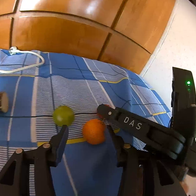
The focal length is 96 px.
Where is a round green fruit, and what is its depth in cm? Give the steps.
Position in the image: (63, 116)
Edges: (52, 116), (74, 115)
Span in the image = √((74 − 52)² + (116 − 115)²) = 22 px
True span ≈ 3.3 cm
Depth = focal length × true span / span in the image = 96 × 3.3 / 22 = 14.4 cm
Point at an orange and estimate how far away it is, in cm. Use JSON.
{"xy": [94, 132], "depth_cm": 12.5}
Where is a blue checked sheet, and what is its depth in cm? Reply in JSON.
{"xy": [24, 130], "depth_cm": 11.6}
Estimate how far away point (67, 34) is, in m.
0.288
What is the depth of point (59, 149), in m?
0.075
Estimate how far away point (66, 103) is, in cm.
17.9
